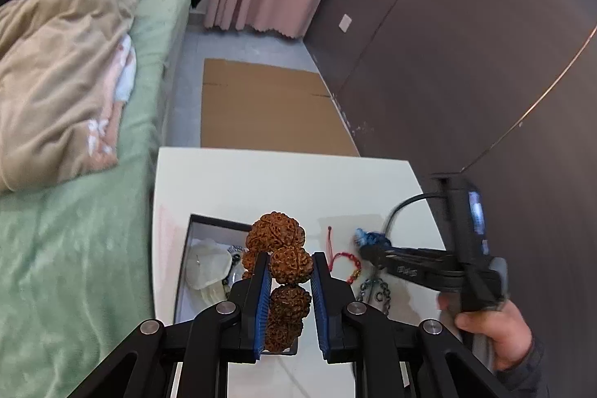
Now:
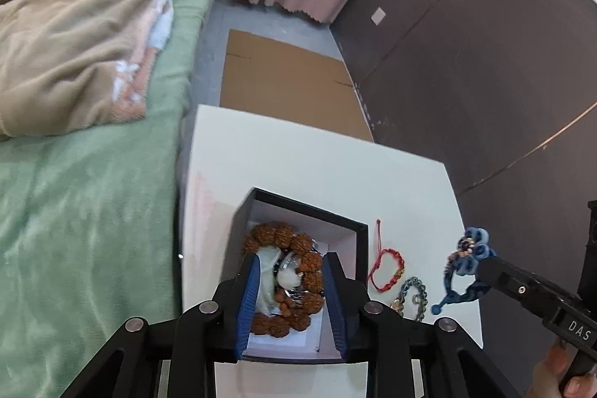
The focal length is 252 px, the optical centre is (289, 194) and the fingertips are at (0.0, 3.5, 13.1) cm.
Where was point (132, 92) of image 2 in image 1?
[104, 145]
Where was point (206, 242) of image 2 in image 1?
[170, 259]
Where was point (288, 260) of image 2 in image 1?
[235, 270]
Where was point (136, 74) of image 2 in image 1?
[107, 128]
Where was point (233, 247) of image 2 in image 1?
[184, 262]
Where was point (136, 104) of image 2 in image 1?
[108, 155]
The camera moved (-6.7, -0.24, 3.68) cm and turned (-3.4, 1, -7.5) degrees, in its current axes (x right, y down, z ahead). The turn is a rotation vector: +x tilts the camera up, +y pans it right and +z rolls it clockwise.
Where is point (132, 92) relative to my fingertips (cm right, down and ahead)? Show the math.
In image 1: (104, 145)
Lens distortion: too large to triangulate
Depth ≈ 21.0 cm
Right of the camera ≈ -16.4 cm
Down from the camera ≈ -10.7 cm
Offset = (right, down, depth) - fingertips = (-16.4, -10.7, 21.0) - (0.0, 3.5, 13.1) = (-16.4, -14.2, 7.9) cm
Between the fingers? no
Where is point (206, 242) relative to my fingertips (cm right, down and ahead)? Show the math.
In image 1: (170, 259)
Lens distortion: too large to triangulate
Depth ≈ 20.4 cm
Right of the camera ≈ -7.0 cm
Down from the camera ≈ 4.1 cm
Offset = (right, down, depth) - fingertips = (-7.0, 4.1, 20.4) - (0.0, 3.5, 13.1) = (-7.0, 0.6, 7.3) cm
Between the fingers? no
